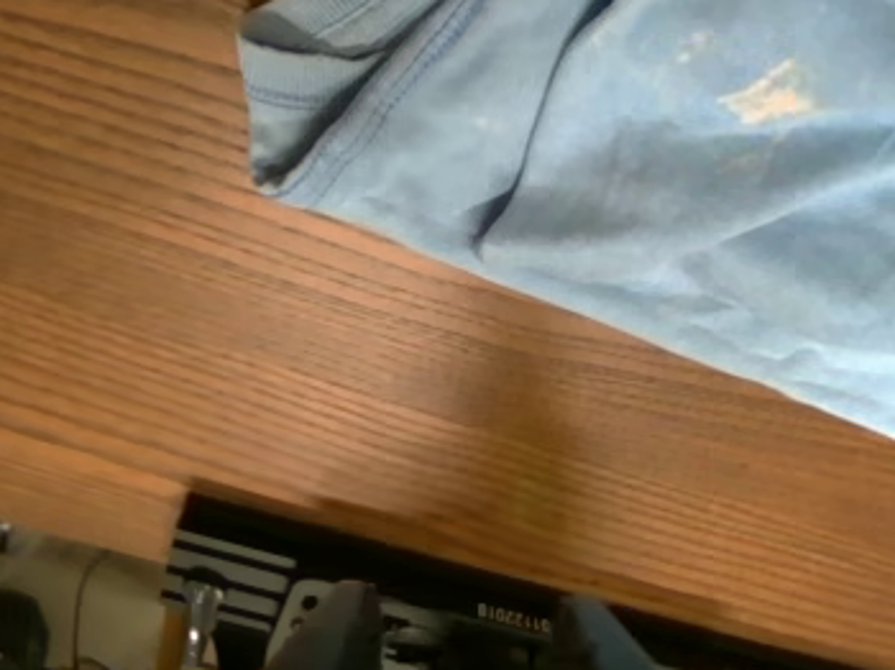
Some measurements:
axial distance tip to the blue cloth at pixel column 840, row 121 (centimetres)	15.8
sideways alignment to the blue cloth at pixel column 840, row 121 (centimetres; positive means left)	-10.1
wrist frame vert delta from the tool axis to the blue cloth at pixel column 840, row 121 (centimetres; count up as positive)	2.4
